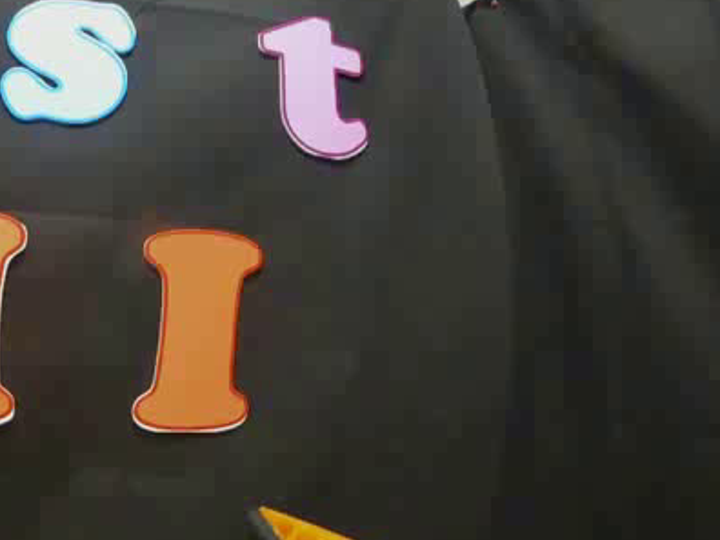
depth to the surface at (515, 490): 0.98 metres
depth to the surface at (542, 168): 1.14 metres
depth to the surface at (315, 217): 0.93 metres
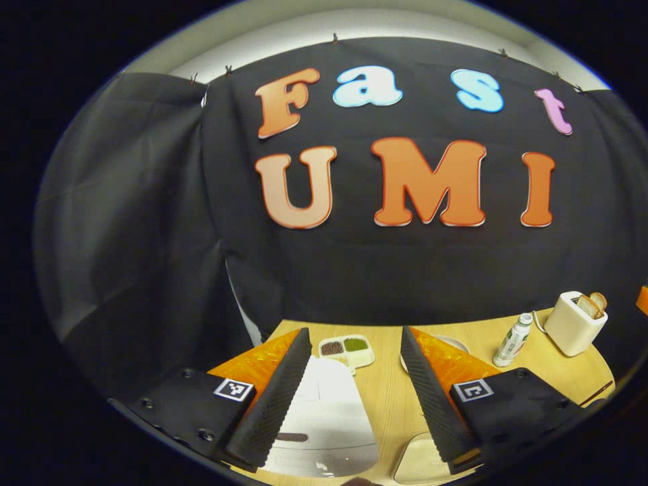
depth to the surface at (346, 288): 0.77 metres
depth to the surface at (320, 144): 0.64 metres
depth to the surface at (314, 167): 0.67 metres
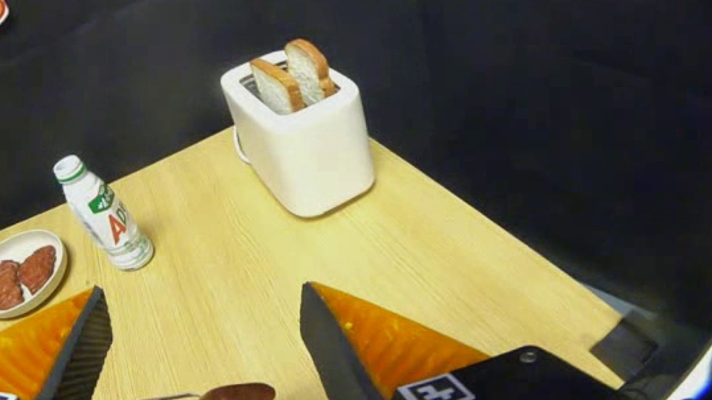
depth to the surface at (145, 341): 0.44 metres
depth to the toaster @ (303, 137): 0.46 metres
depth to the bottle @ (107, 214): 0.46 metres
